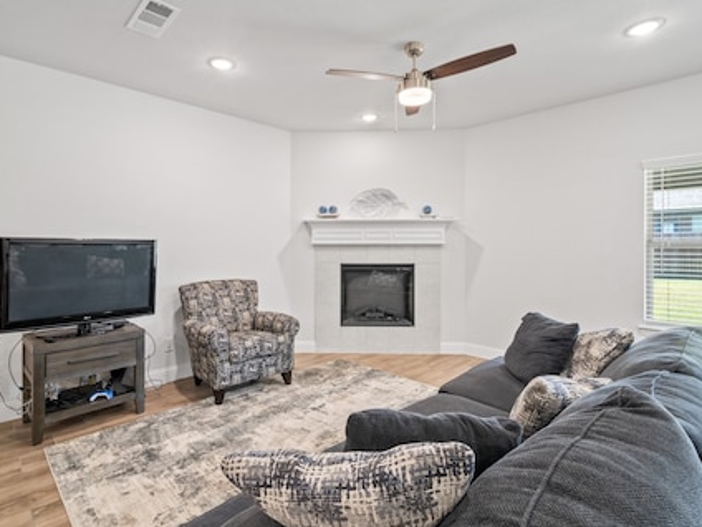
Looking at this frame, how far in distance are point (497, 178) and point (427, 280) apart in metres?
1.39

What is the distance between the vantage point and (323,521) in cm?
78

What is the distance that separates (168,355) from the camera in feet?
11.9

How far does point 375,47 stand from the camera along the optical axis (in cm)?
265

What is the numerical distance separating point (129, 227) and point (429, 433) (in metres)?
3.28

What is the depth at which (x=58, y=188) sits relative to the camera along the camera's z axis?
2.94 meters

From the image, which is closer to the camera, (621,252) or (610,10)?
(610,10)

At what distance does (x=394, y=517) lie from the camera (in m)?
0.75

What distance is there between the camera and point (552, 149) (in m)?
4.11

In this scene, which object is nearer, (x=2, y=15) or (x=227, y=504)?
(x=227, y=504)

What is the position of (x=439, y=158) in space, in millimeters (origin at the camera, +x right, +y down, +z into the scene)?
(1026, -1269, 4757)

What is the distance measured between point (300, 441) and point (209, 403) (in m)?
0.97

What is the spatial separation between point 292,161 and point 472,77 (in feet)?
7.42

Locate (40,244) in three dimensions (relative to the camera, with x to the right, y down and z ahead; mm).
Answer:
(-2153, -135, 2550)

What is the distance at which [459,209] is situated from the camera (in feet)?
15.7

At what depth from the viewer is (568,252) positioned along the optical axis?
13.4 ft

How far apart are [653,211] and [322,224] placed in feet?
10.3

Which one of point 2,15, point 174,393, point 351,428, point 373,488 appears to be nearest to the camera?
point 373,488

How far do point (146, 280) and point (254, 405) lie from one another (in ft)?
4.41

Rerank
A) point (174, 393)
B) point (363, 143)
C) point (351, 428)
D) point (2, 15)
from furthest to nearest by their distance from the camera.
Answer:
point (363, 143)
point (174, 393)
point (2, 15)
point (351, 428)

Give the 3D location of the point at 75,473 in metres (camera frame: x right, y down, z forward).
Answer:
(-1.55, 1.16, 2.13)

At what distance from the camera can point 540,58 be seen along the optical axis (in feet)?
9.66
